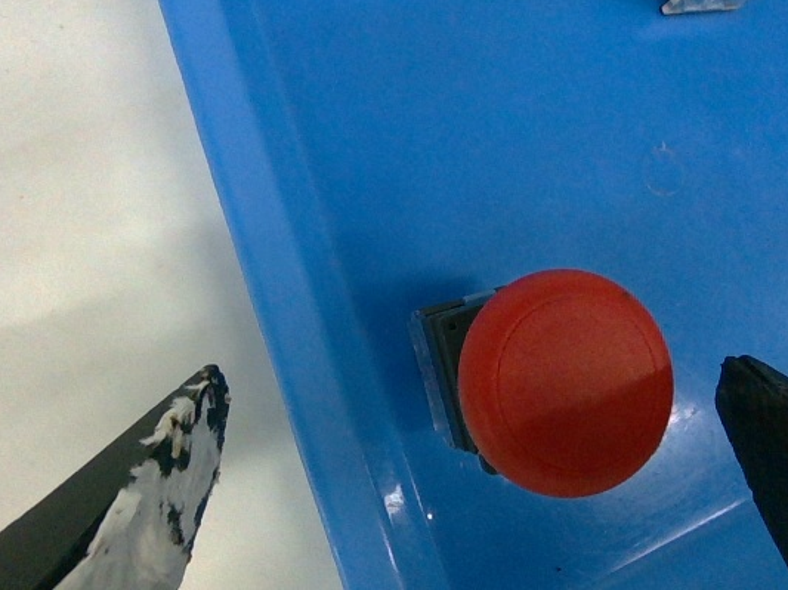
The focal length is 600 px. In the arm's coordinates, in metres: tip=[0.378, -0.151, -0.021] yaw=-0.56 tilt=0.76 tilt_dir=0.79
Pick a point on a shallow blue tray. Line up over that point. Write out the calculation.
Shallow blue tray: at (204, 104)
Going straight down, the gripper lands at: (479, 389)
Offset right in the image ≈ -0.054 m
Offset up in the image ≈ 0.067 m
Image right, in the arm's axes = (cos(yaw), sin(yaw)) = (cos(-0.56), sin(-0.56)) = (0.847, -0.531)
Image up, in the arm's axes = (-sin(yaw), cos(yaw)) = (0.531, 0.847)
Move = offset right · image right + offset up · image up = -0.054 · (0.847, -0.531) + 0.067 · (0.531, 0.847) = (-0.010, 0.085) m
New position = tip + move = (0.378, -0.151) + (-0.010, 0.085) = (0.368, -0.066) m
Length of the move = √((-0.010)² + 0.085²) = 0.086 m
Lined up to begin with (within 0.02 m)? 0.086 ≥ 0.02, so no
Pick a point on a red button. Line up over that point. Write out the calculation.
Red button: at (565, 380)
Going straight down, the gripper lands at: (479, 389)
Offset right in the image ≈ 0.013 m
Offset up in the image ≈ 0.001 m
Image right, in the arm's axes = (cos(yaw), sin(yaw)) = (cos(-0.56), sin(-0.56)) = (0.847, -0.531)
Image up, in the arm's axes = (-sin(yaw), cos(yaw)) = (0.531, 0.847)
Move = offset right · image right + offset up · image up = 0.013 · (0.847, -0.531) + 0.001 · (0.531, 0.847) = (0.012, -0.006) m
New position = tip + move = (0.378, -0.151) + (0.012, -0.006) = (0.390, -0.157) m
Length of the move = √(0.012² + (-0.006)²) = 0.013 m
Lined up to begin with (within 0.02 m)? 0.013 < 0.02, so yes
